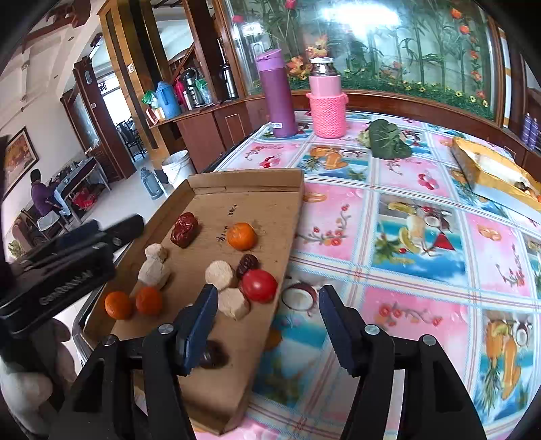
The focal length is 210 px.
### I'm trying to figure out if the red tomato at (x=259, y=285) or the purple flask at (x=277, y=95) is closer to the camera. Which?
the red tomato

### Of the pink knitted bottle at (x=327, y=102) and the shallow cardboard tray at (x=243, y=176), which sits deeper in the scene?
the pink knitted bottle

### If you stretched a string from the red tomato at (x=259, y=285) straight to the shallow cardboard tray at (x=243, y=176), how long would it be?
18.3 cm

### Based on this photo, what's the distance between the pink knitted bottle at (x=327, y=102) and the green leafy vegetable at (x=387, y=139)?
14.2 cm

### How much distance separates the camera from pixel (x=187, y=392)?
13.3 cm

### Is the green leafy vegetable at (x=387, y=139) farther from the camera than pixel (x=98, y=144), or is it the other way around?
pixel (x=98, y=144)

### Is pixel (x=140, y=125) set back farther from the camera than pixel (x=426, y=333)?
yes

